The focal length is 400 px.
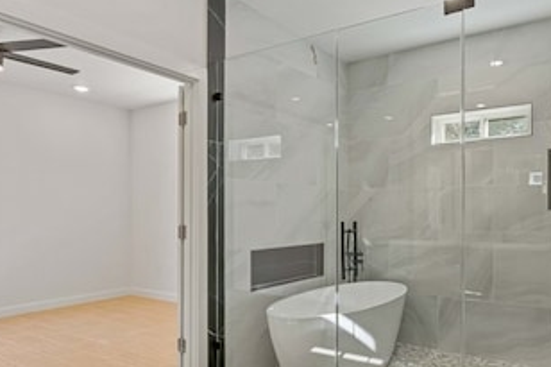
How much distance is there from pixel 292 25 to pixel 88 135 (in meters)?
3.83

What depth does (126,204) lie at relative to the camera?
6570mm

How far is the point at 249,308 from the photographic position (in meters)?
2.93

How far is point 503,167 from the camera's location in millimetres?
2608

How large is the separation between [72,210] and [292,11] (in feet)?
13.9

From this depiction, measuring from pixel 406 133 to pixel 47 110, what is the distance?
4.61 metres

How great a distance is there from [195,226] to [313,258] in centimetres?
90

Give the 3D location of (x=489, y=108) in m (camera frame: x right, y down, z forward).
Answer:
(1.57, -0.56, 2.67)

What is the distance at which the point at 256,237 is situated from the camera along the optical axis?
10.1 ft

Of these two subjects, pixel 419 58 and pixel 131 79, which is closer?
pixel 419 58

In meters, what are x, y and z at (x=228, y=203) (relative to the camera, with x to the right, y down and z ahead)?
(-0.26, 0.15, 2.95)

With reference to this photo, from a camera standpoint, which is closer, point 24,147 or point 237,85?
point 237,85

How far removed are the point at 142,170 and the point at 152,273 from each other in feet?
4.71

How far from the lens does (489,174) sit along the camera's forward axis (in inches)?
106

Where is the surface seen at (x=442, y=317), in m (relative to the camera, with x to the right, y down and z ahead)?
(1.32, 1.06, 2.86)

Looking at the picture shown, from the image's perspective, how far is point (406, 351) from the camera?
2878 millimetres

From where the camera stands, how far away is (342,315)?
2.73 m

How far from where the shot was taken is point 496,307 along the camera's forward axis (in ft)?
8.43

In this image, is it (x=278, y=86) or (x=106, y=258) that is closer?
(x=278, y=86)

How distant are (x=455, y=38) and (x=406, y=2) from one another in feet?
1.44

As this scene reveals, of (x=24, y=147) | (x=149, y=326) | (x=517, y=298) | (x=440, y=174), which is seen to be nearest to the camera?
(x=517, y=298)

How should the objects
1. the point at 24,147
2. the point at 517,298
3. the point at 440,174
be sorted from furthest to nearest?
the point at 24,147, the point at 440,174, the point at 517,298

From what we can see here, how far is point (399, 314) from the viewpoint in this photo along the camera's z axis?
9.58 feet
